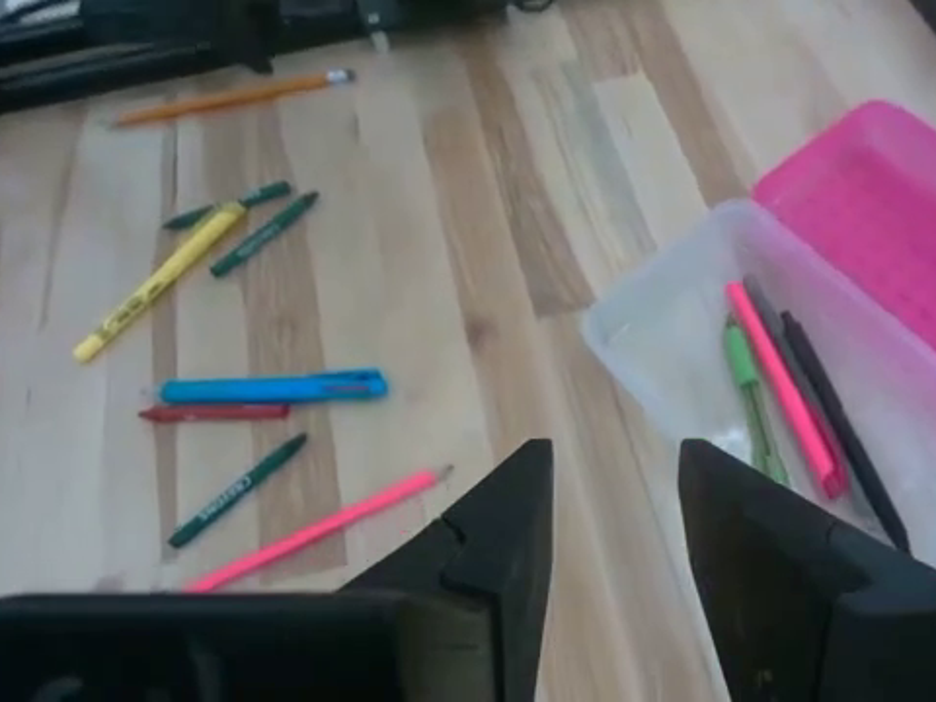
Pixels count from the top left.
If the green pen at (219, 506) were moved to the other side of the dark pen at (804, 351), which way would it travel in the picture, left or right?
right

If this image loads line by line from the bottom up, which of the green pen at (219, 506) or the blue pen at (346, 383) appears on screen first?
the green pen

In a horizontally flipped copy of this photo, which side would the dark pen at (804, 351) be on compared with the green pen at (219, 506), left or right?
left

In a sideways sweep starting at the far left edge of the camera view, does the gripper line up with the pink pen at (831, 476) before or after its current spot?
after

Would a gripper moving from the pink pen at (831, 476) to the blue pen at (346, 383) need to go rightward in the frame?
no

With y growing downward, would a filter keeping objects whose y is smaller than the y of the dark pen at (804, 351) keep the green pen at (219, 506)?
no

